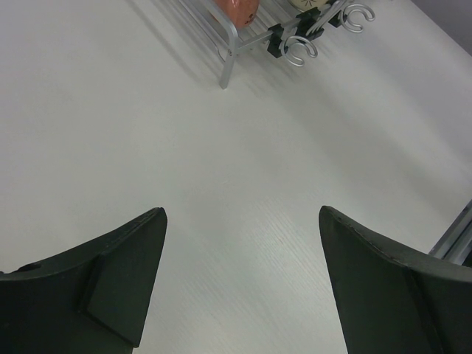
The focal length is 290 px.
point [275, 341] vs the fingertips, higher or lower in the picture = lower
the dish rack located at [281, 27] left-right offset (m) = right: 0.049
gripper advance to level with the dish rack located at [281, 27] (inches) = 11.9
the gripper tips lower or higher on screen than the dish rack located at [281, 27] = lower
